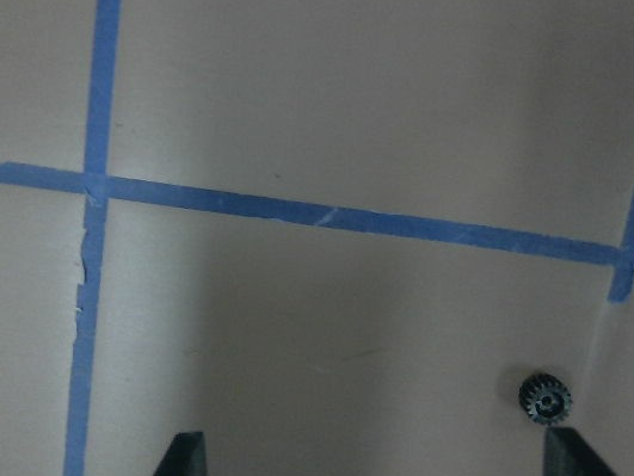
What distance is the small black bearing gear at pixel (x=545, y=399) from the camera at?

10.1 inches.

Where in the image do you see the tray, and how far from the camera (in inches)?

Not in this picture.

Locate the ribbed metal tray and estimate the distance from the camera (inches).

No ribbed metal tray in view.

